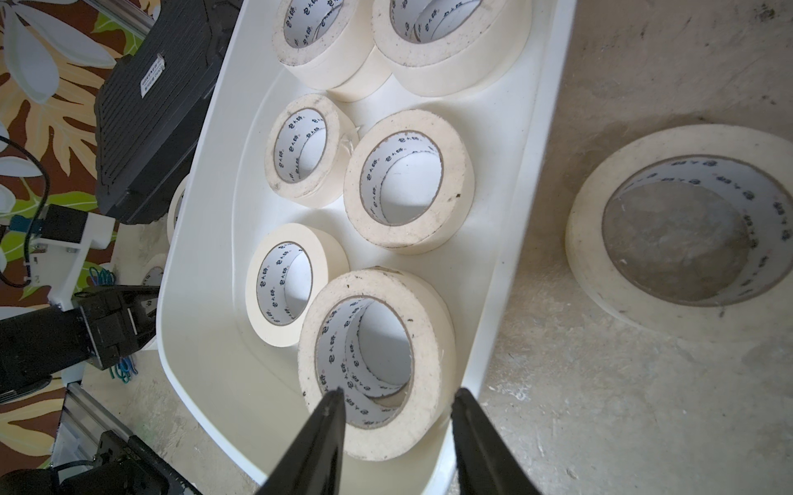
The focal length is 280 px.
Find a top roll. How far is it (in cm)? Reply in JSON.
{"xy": [450, 45], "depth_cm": 19.8}
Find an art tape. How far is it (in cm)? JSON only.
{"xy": [700, 152], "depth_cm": 15.8}
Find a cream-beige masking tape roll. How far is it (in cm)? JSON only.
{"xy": [384, 430], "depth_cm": 17.5}
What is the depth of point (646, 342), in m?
0.18
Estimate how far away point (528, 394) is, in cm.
20.9
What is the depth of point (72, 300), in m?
0.26
